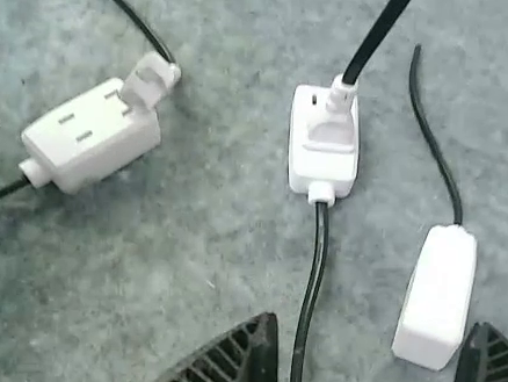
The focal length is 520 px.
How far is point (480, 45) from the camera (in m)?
0.314
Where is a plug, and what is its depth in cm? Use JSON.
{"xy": [100, 130], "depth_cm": 21.5}
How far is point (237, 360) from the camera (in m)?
0.114
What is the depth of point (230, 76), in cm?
26.9
